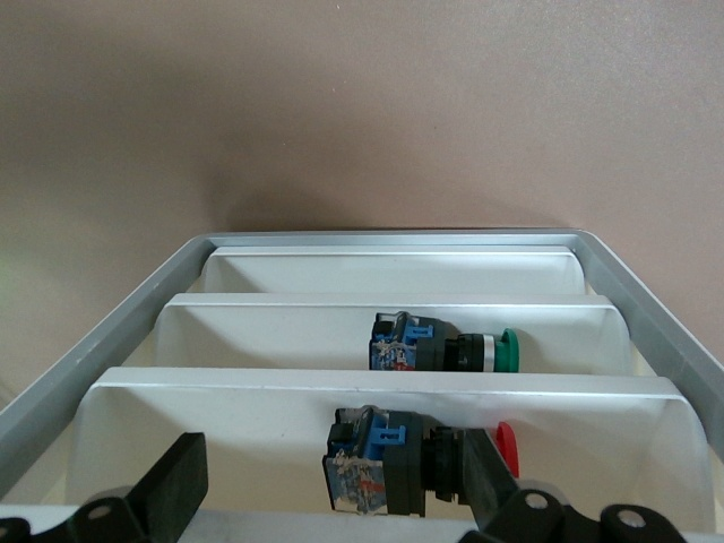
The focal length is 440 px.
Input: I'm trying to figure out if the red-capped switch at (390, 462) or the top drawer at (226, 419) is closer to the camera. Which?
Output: red-capped switch
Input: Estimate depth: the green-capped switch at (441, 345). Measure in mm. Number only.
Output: 228
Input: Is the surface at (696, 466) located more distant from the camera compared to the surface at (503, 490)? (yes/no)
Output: yes
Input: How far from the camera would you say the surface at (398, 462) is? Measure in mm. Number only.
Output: 174
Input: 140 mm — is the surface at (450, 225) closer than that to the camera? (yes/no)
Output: no
